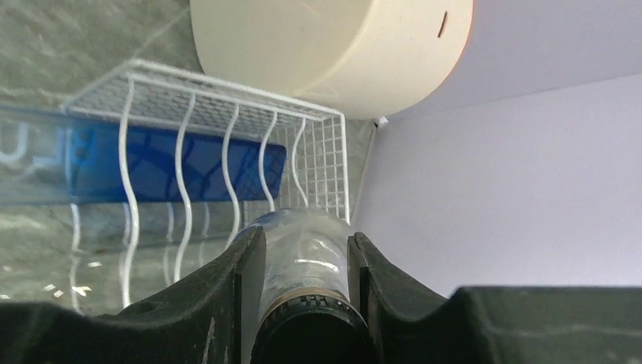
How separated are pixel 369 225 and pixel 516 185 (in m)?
0.24

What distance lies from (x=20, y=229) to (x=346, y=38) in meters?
0.28

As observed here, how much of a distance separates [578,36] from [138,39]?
53.6 cm

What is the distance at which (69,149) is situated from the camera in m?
0.27

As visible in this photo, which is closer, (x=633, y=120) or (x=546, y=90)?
(x=633, y=120)

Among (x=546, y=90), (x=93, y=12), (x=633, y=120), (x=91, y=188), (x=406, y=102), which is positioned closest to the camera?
(x=91, y=188)

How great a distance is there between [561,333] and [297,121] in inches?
13.40

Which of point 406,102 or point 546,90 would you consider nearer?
point 406,102

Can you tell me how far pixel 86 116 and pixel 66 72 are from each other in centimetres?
8.5

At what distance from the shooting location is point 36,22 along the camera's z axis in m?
0.31

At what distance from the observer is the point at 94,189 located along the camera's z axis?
281 mm

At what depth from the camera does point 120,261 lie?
13.41 inches

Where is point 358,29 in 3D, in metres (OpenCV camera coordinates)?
(0.026, -0.107, 0.273)

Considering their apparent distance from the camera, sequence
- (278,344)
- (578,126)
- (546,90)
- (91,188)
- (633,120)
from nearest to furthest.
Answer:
(278,344) < (91,188) < (633,120) < (578,126) < (546,90)

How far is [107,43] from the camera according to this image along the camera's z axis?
349 mm

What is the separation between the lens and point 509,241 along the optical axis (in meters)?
0.51

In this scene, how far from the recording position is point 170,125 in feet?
1.00

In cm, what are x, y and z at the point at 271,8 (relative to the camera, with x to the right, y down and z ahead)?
(-4.2, -14.5, 32.4)

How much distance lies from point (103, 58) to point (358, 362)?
1.201 feet

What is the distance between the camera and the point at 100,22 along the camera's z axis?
34.6cm

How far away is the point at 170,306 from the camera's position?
76mm

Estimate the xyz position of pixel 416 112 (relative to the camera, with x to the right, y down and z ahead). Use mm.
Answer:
(178, -128, 713)

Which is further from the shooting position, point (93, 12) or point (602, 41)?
point (602, 41)
